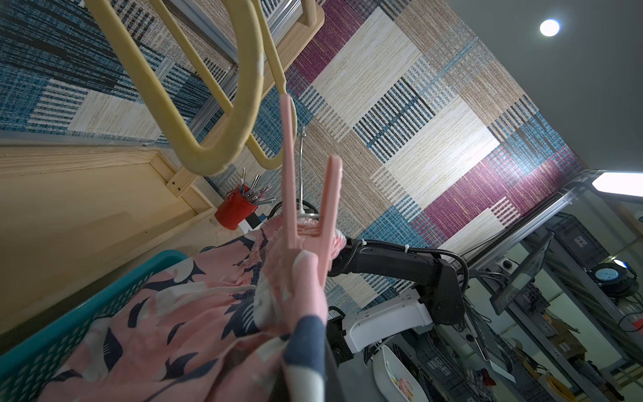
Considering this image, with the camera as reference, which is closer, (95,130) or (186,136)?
(186,136)

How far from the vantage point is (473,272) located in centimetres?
72.8

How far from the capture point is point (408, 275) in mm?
481

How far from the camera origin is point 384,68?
2.246ft

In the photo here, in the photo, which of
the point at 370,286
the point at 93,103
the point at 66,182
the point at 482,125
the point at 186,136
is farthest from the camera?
the point at 370,286

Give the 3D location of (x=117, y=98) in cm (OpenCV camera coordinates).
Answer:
(-45.9, -21.4, 53.2)

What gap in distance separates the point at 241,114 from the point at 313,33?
0.509m

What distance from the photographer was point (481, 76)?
65.3 centimetres

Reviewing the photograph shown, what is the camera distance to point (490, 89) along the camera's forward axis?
0.656 meters

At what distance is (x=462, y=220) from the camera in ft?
2.391

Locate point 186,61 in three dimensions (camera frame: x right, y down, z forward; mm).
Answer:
(-335, -336, 604)

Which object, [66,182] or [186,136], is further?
[66,182]

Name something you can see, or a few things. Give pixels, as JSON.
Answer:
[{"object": "gathered fabric", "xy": [273, 268]}]

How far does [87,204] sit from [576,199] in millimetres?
1196

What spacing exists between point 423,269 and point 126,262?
553 mm

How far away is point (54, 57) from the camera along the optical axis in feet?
1.314

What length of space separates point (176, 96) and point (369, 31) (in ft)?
1.972

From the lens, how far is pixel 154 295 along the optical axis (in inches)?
9.40
